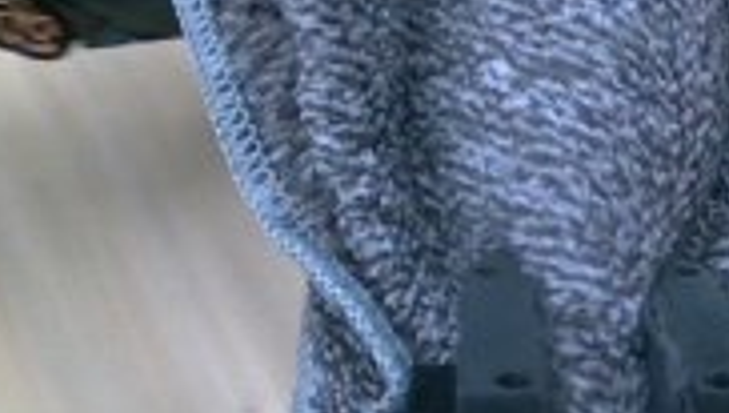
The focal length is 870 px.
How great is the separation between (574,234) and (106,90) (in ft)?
0.722

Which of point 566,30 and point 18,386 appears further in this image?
point 18,386

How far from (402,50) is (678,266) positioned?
4.3cm

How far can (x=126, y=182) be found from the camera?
0.257 m

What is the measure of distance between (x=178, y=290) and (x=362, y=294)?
13.5 centimetres

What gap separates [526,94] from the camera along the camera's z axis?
0.100 m

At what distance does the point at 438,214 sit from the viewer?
0.104 meters

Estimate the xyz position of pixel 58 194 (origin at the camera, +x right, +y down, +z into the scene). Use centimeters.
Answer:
(-8.5, -0.3, 26.3)

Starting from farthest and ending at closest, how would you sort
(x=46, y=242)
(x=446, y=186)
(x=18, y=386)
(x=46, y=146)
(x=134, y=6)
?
(x=46, y=146)
(x=46, y=242)
(x=18, y=386)
(x=134, y=6)
(x=446, y=186)

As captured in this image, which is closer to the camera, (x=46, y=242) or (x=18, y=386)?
(x=18, y=386)

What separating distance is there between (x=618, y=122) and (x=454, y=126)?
0.020 metres

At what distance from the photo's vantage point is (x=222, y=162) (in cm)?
24.8

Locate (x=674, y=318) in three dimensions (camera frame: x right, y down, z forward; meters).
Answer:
(0.030, 0.011, 0.082)

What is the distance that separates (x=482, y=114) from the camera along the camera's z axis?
10.2 cm

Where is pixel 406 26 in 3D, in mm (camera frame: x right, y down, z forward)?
(6, -22, 111)

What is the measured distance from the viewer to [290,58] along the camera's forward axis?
10.8 centimetres

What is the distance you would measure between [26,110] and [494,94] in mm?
225

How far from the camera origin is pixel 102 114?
0.279 metres

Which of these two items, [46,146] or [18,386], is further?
[46,146]

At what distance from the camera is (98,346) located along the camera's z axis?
0.225m

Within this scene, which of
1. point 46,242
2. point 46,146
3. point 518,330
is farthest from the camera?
point 46,146

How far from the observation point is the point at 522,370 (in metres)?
0.075
